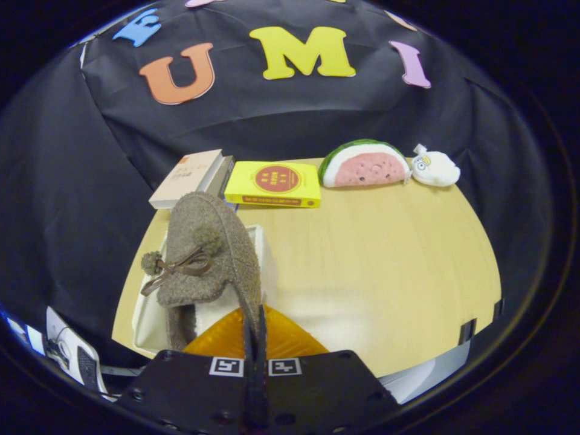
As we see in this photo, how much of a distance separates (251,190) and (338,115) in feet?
1.745

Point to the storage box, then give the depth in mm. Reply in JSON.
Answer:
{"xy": [145, 314], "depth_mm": 206}

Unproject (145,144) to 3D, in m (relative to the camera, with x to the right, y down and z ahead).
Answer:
(-0.674, -0.419, 0.679)

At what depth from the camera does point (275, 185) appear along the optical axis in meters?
0.548

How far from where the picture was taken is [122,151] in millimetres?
627

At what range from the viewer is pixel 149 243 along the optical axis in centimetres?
48.7

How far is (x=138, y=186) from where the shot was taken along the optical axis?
0.764 metres

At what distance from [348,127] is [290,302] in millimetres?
774

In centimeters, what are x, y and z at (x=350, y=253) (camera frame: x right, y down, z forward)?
(14.4, 9.6, 44.0)

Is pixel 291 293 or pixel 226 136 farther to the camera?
pixel 226 136

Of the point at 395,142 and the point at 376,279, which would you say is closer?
the point at 376,279

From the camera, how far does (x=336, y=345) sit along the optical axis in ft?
0.920

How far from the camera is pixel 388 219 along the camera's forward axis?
0.503 metres

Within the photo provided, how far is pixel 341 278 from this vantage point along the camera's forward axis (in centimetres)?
39.3

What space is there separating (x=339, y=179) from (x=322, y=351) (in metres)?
0.546

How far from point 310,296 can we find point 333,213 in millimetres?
269

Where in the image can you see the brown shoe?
(209,254)

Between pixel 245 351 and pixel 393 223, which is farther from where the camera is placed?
pixel 393 223

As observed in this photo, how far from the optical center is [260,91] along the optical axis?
0.593 meters
